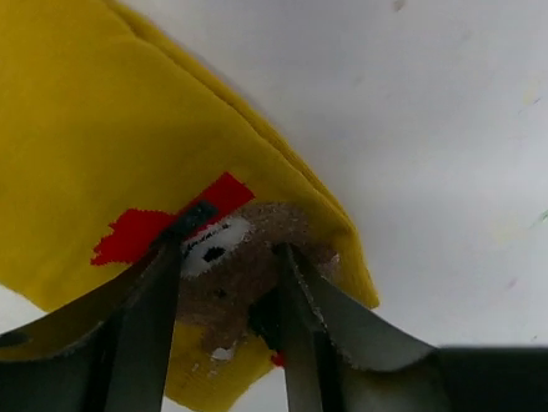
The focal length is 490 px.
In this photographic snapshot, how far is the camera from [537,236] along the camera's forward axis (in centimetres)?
18.8

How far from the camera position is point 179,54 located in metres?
0.125

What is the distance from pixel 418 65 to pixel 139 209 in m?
0.091

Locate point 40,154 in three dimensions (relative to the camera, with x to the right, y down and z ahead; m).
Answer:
(-0.061, -0.014, 0.124)

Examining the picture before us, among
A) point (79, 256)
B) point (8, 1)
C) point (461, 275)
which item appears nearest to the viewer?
point (8, 1)

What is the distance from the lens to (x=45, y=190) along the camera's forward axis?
128 mm

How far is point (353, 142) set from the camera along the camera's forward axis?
0.151 meters

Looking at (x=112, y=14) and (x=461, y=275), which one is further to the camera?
(x=461, y=275)

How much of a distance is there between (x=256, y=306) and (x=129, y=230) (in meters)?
0.045

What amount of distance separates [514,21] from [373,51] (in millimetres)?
44

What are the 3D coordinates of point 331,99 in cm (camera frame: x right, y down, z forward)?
(1.7, -3.1, 14.3)

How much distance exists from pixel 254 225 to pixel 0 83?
0.076 metres

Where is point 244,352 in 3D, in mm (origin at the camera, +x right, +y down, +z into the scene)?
(-10, 47, 156)

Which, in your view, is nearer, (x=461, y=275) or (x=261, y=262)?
(x=261, y=262)

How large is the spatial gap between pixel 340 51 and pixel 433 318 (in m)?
0.114

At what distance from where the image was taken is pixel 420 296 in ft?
0.617

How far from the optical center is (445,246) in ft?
0.589

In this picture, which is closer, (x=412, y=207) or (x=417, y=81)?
(x=417, y=81)

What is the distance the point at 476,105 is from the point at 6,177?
0.458 feet

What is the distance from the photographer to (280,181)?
138mm

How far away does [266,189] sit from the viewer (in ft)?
0.452

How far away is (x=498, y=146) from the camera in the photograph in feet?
0.540

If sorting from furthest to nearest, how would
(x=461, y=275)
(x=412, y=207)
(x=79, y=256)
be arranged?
(x=461, y=275) > (x=412, y=207) > (x=79, y=256)
